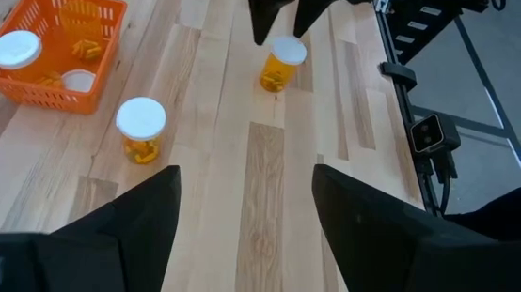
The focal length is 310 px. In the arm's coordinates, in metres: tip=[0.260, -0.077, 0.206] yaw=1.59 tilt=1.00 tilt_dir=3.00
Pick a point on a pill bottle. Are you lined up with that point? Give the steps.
Pill bottle: pixel (141, 113)
Where the gripper would land if it went straight down: (176, 278)
Gap right in the picture ≈ -0.054 m
Gap up in the picture ≈ 0.129 m
Picture right, in the arm's axes = (cos(yaw), sin(yaw)) = (cos(1.59), sin(1.59)) = (-0.019, 1.000)
Picture up, in the arm's axes = (-sin(yaw), cos(yaw)) = (-1.000, -0.019)
Move = gap right × picture right + gap up × picture up = -0.054 × (-0.019, 1.000) + 0.129 × (-1.000, -0.019) = (-0.128, -0.056) m
Goal = tip + move = (0.260, -0.077) + (-0.128, -0.056) = (0.132, -0.133) m
Length of the move = √((-0.128)² + (-0.056)²) = 0.140 m
Lined up (within 0.02 m)? 0.140 ≥ 0.02, so no
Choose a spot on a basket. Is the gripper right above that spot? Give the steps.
Basket: pixel (33, 16)
Where the gripper would land if it went straight down: (176, 278)
Gap right in the picture ≈ -0.201 m
Gap up in the picture ≈ 0.266 m
Picture right, in the arm's axes = (cos(yaw), sin(yaw)) = (cos(1.59), sin(1.59)) = (-0.019, 1.000)
Picture up, in the arm's axes = (-sin(yaw), cos(yaw)) = (-1.000, -0.019)
Move = gap right × picture right + gap up × picture up = -0.201 × (-0.019, 1.000) + 0.266 × (-1.000, -0.019) = (-0.262, -0.206) m
Goal = tip + move = (0.260, -0.077) + (-0.262, -0.206) = (-0.002, -0.283) m
Length of the move = √((-0.262)² + (-0.206)²) = 0.333 m
Lined up (within 0.02 m)? 0.333 ≥ 0.02, so no
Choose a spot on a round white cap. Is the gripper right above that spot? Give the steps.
Round white cap: pixel (290, 52)
Where the gripper would land if it went straight down: (176, 278)
Gap right in the picture ≈ 0.108 m
Gap up in the picture ≈ 0.248 m
Picture right, in the arm's axes = (cos(yaw), sin(yaw)) = (cos(1.59), sin(1.59)) = (-0.019, 1.000)
Picture up, in the arm's axes = (-sin(yaw), cos(yaw)) = (-1.000, -0.019)
Move = gap right × picture right + gap up × picture up = 0.108 × (-0.019, 1.000) + 0.248 × (-1.000, -0.019) = (-0.250, 0.103) m
Goal = tip + move = (0.260, -0.077) + (-0.250, 0.103) = (0.010, 0.026) m
Length of the move = √((-0.250)² + 0.103²) = 0.270 m
Lined up (within 0.02 m)? 0.270 ≥ 0.02, so no
